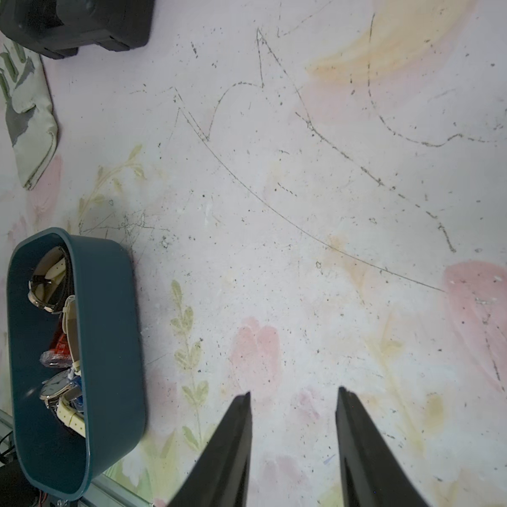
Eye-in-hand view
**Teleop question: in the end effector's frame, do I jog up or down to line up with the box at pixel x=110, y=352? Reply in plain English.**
For pointing at the box at pixel x=110, y=352, the required vertical shift in the gripper's own frame is down.

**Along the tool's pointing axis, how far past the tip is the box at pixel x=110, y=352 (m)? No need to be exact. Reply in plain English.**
Ignoring sideways offset, the box at pixel x=110, y=352 is ahead of the fingertips along the gripper's pointing direction by 0.15 meters.

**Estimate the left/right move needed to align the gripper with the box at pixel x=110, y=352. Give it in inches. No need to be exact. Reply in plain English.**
Taken left-right from the claw, the box at pixel x=110, y=352 is located 7 inches left.

